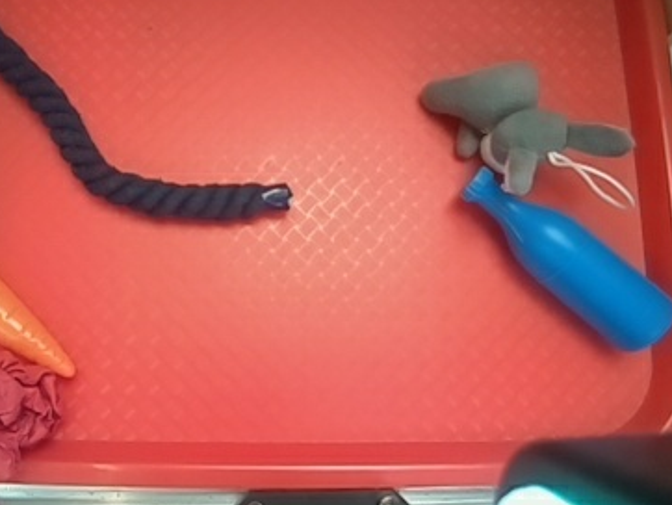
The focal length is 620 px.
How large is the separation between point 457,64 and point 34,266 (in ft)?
0.78

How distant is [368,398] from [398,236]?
0.08m

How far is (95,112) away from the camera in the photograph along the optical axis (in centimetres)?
29.9

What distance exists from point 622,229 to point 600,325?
5.5 cm

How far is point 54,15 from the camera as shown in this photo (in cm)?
30.6

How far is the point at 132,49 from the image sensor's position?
0.31m

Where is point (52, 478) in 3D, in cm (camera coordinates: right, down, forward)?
(-12.8, 10.2, 25.9)

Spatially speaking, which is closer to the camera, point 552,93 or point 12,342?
point 12,342

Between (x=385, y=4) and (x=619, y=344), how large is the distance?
0.680 feet

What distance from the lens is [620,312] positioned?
0.30 metres

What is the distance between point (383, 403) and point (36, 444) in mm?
165

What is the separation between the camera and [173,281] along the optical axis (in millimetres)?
289

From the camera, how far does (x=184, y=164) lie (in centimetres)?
30.0

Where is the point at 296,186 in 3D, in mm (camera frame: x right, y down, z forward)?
(-19, -33, 305)

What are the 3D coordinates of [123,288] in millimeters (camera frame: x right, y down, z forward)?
(-101, 17, 285)

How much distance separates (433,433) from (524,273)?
0.09 meters

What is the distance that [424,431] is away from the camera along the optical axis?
29.4 centimetres

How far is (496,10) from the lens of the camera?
33.4cm

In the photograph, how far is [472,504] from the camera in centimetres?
28.8
